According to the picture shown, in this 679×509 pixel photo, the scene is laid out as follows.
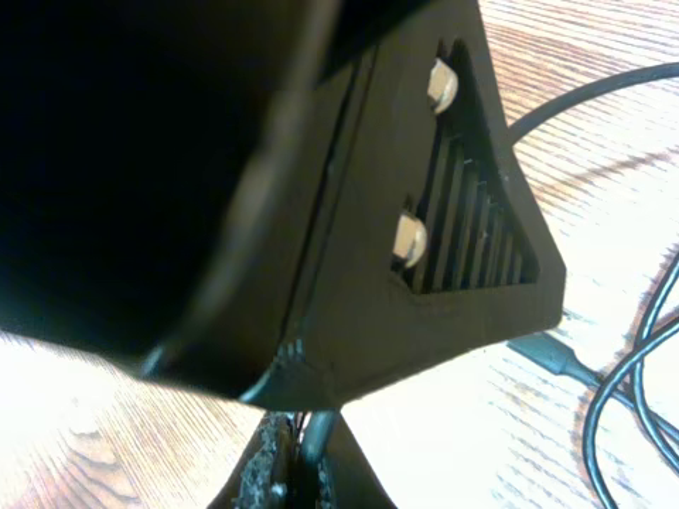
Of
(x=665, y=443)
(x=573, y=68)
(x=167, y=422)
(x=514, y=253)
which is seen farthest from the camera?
(x=167, y=422)

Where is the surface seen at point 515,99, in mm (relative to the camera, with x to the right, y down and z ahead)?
(93, -82, 247)

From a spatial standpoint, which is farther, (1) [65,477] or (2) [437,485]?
(1) [65,477]

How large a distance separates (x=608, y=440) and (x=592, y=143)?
0.440ft

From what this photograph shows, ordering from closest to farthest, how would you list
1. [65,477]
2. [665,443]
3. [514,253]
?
1. [514,253]
2. [665,443]
3. [65,477]

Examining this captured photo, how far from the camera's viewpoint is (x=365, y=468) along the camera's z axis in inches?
2.54

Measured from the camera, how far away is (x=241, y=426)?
0.276 meters

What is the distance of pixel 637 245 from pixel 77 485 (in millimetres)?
387

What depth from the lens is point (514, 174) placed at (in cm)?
8.0

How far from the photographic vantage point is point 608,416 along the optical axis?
19.9 centimetres

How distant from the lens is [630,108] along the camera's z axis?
0.728 feet

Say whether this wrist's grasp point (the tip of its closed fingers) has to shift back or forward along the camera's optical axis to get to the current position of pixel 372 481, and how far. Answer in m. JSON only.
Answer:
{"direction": "back", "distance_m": 0.033}

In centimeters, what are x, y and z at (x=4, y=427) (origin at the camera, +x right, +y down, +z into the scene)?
(-28.9, 15.0, 37.8)

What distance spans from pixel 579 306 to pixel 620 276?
0.069 feet

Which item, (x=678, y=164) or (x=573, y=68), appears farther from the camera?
(x=573, y=68)

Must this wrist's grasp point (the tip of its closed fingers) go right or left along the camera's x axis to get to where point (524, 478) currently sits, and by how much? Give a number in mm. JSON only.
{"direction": "right", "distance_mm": 87}

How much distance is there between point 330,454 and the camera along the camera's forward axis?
69mm

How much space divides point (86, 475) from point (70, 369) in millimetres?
83

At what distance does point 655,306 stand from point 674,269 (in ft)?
0.057

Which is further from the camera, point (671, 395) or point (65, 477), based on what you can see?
point (65, 477)

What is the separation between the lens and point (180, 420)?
29.7cm

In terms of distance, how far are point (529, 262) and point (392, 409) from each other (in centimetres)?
16.8

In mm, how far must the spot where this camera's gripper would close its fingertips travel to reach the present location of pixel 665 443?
168

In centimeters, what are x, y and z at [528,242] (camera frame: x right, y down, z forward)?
(3.5, -0.2, 8.7)

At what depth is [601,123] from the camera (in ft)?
0.739

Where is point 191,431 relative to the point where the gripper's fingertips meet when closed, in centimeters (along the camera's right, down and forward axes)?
(-9.0, 8.0, 19.7)

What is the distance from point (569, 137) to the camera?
231 millimetres
